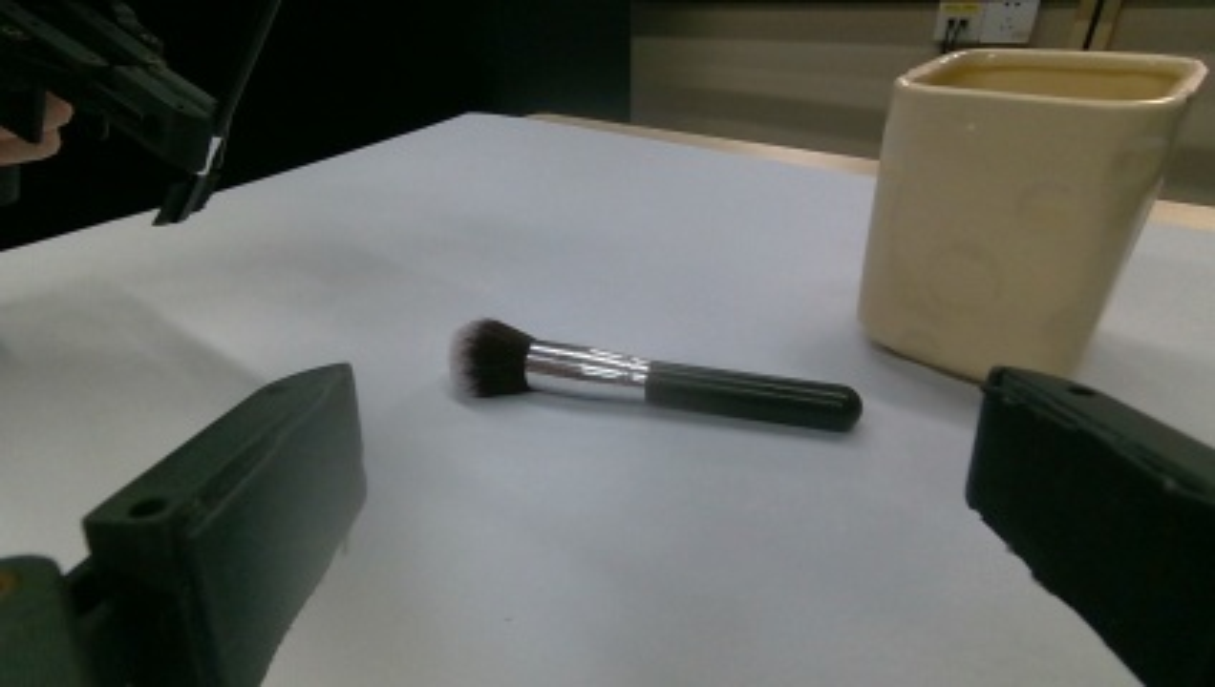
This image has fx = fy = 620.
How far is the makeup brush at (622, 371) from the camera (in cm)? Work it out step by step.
Actual size ~ 15.7 cm
Edges: (454, 355), (856, 394)
Size in pixels = sqrt((856 - 454)**2 + (394 - 355)**2) = 404 px
Depth = focal length * actual size / size in pixels = 620 * 15.7 / 404 = 24.1 cm
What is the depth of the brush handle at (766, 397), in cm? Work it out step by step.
Actual size ~ 7.9 cm
Edges: (646, 381), (862, 411)
Size in pixels = sqrt((862 - 646)**2 + (411 - 381)**2) = 218 px
Depth = focal length * actual size / size in pixels = 620 * 7.9 / 218 = 22.5 cm
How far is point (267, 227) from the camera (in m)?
0.453
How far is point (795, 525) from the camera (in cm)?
19.6
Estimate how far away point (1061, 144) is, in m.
0.187
